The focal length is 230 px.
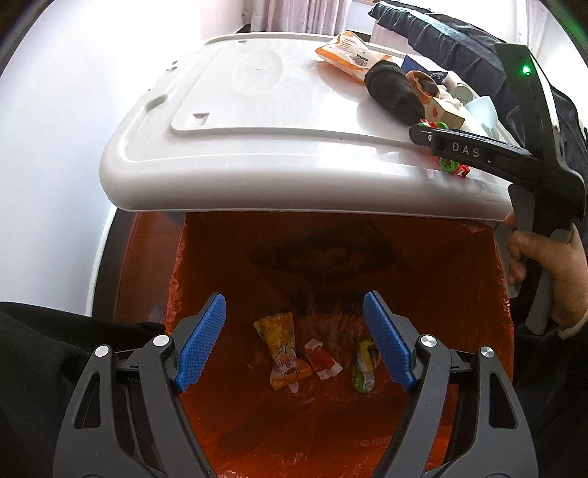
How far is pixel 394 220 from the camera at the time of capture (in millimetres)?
208

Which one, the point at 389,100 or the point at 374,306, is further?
the point at 389,100

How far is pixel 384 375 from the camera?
1.245 ft

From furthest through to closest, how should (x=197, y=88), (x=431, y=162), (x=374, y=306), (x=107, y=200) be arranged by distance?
(x=107, y=200), (x=197, y=88), (x=431, y=162), (x=374, y=306)

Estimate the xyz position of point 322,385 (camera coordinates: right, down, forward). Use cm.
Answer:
(5.2, 28.1, 37.0)

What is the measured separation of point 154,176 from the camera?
0.461 feet

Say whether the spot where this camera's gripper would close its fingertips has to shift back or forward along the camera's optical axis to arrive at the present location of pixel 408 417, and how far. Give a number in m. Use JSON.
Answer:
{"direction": "back", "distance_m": 0.090}

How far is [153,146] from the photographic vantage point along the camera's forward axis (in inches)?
6.42

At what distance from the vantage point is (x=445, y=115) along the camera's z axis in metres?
0.179

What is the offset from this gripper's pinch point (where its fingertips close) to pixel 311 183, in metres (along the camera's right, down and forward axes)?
(0.011, -0.073, 0.019)

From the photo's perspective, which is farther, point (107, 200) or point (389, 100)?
point (107, 200)

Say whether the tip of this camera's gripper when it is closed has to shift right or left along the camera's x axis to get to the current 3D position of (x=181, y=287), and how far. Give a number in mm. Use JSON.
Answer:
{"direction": "left", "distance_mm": 93}

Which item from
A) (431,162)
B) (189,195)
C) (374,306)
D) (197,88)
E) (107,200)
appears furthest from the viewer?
(107,200)

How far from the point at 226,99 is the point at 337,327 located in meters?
0.422

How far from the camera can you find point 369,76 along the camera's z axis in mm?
198

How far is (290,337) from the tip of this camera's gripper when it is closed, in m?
0.280

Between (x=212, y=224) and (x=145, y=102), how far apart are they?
0.601 feet

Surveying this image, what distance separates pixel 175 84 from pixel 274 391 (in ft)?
1.709

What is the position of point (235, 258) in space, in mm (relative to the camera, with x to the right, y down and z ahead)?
(-71, 22, 260)

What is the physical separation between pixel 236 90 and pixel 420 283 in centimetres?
39.3

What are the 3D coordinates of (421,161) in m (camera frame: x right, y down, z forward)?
(0.119, -0.073, 0.181)

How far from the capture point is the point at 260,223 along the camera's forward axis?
21.4cm

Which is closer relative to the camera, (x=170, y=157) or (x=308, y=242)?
(x=170, y=157)

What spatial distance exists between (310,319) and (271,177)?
13.42 inches

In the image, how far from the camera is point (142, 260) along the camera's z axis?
0.460 metres

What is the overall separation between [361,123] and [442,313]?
0.298 meters

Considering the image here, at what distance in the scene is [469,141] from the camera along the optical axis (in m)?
0.106
